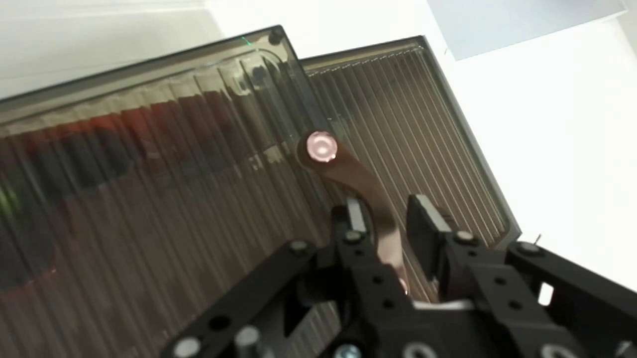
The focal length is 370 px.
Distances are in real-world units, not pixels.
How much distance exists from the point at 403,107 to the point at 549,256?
0.204 m

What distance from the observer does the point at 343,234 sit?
0.131m

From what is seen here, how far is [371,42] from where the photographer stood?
30.3cm

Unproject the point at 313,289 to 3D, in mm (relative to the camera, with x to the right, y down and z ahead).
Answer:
(-2, 35, 117)

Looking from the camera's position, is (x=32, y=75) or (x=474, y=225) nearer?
(x=32, y=75)

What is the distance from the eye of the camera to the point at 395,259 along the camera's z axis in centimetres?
16.6

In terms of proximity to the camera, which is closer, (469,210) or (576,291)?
(576,291)

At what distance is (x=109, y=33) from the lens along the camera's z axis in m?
0.184

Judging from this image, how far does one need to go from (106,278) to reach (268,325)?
0.337ft

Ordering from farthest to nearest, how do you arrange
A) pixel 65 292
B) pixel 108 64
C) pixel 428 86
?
pixel 428 86
pixel 108 64
pixel 65 292

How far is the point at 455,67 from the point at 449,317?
32.3 cm

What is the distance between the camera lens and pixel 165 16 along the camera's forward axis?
205mm

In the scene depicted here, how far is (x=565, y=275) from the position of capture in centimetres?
10.9

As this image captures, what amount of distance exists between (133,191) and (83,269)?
0.039m

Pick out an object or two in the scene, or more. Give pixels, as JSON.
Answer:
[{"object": "upright handle", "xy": [383, 206]}]

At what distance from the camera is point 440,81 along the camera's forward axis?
0.339 meters

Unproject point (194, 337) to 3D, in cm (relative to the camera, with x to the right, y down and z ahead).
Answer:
(-2.8, 3.5, 8.1)

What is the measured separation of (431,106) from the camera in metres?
0.325
